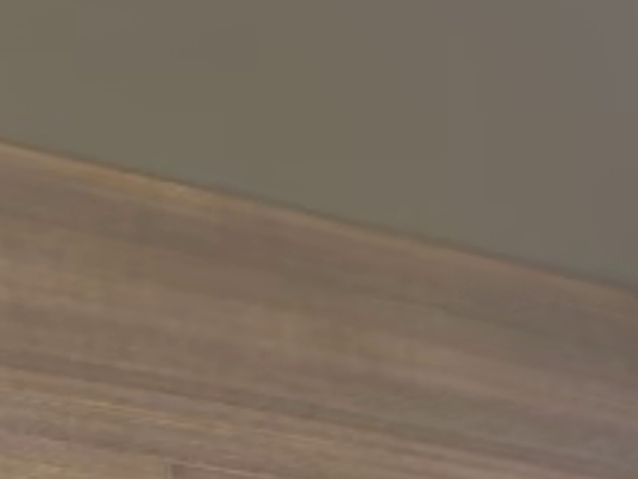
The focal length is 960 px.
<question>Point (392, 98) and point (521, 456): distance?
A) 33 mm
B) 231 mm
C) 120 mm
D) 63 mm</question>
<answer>B</answer>
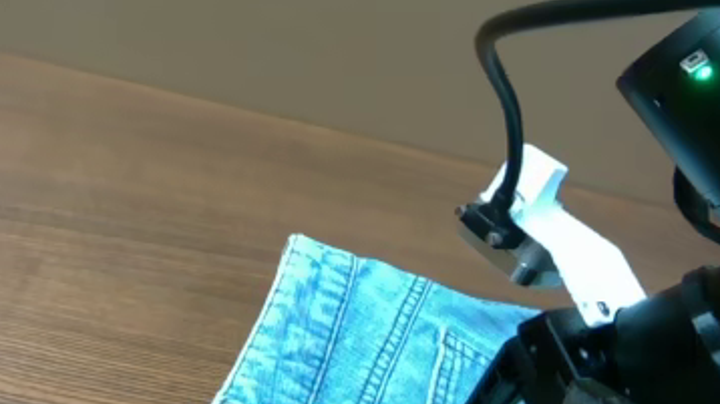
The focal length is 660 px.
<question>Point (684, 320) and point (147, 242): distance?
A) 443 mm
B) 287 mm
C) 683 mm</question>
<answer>B</answer>
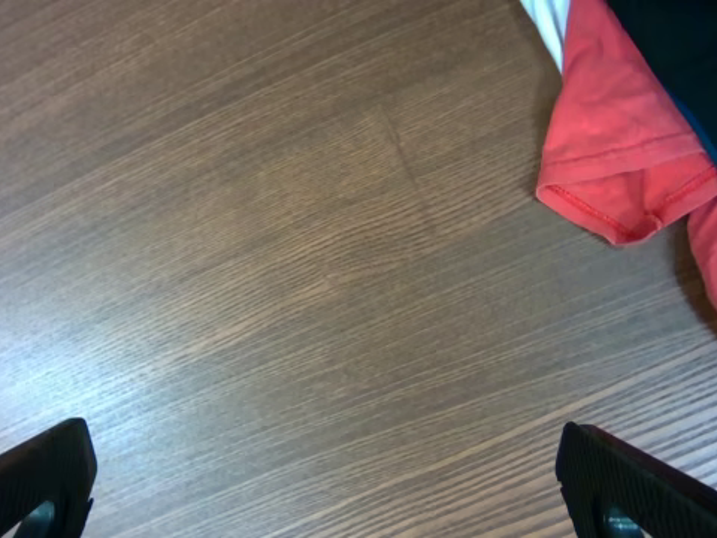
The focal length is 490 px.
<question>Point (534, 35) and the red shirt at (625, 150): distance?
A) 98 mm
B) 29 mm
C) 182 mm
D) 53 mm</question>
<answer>A</answer>
